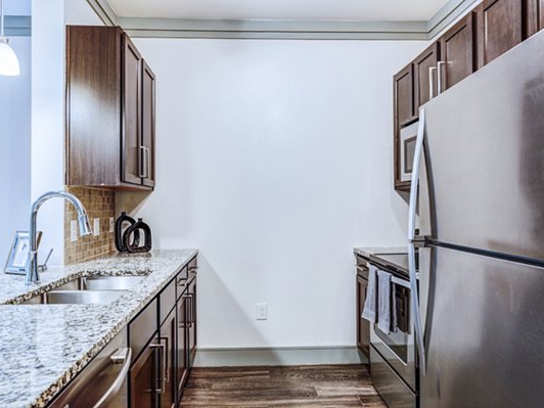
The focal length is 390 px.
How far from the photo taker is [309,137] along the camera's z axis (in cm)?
310

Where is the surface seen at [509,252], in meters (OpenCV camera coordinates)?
(0.65, 0.13, 1.07)

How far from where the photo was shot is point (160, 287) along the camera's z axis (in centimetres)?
165

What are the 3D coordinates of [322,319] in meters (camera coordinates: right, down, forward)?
(0.40, 0.92, 3.08)

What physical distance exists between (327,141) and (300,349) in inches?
65.6

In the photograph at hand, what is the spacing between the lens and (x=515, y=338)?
3.46 ft

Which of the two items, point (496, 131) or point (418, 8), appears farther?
point (418, 8)

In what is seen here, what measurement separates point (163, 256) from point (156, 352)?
0.99m

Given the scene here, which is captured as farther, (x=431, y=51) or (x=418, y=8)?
(x=418, y=8)

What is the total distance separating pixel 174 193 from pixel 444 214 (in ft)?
7.04

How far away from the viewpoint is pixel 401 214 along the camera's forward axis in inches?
123

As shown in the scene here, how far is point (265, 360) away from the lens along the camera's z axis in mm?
3031

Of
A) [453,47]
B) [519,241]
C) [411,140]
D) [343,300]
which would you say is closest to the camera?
[519,241]

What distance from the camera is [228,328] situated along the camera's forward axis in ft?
9.95

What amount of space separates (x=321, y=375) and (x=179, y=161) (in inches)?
77.2

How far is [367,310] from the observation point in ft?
8.09

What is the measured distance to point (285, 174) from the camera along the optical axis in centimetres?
309

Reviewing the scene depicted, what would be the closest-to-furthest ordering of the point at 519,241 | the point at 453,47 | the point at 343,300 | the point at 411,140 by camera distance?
the point at 519,241 → the point at 453,47 → the point at 411,140 → the point at 343,300

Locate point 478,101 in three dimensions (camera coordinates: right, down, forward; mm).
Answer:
(650, -323, 1232)

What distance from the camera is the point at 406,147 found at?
8.95 ft

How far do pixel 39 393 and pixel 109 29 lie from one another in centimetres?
205

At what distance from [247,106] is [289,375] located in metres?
2.08
